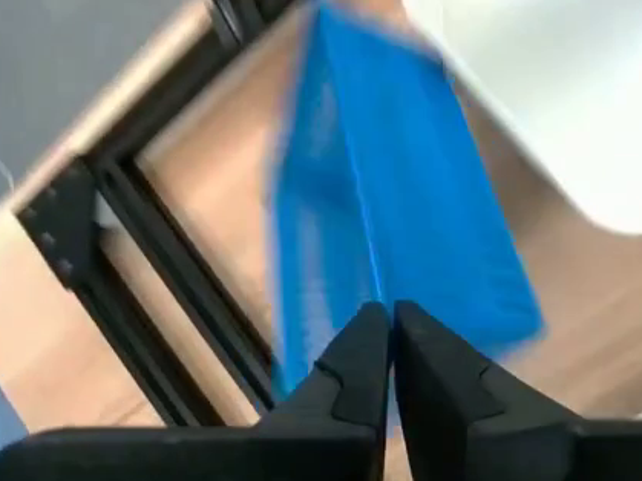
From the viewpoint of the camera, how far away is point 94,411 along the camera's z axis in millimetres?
333

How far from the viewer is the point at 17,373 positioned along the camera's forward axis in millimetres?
359

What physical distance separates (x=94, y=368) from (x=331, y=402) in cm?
31.1

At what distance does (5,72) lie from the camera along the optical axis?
47.26 inches

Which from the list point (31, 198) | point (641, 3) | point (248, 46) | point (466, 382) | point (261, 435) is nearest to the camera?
point (261, 435)

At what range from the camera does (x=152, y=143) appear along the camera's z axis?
314mm

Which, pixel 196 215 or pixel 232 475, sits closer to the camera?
pixel 232 475

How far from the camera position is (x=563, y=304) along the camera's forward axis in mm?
255

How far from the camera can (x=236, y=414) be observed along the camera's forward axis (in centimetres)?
31.3

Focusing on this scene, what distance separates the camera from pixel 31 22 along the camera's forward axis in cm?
117.0

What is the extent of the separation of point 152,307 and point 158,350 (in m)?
0.028

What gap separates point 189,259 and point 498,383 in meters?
0.259

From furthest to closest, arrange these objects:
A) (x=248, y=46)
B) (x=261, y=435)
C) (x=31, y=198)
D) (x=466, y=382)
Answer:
(x=31, y=198) → (x=248, y=46) → (x=466, y=382) → (x=261, y=435)

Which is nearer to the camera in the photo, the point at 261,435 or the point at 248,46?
the point at 261,435

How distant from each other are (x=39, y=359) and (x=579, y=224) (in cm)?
35.3

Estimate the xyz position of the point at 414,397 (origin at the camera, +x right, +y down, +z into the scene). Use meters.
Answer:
(0.015, 0.026, 0.081)

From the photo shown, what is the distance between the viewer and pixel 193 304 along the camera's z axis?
0.993 ft

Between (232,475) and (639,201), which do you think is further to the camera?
(639,201)

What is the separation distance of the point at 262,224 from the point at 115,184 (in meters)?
0.096

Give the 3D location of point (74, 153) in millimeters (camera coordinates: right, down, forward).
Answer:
(-152, -54, 314)

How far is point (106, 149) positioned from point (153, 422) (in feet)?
0.567

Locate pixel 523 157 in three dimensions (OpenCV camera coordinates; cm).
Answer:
(10.6, -4.4, 25.4)

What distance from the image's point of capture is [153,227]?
30.8 centimetres
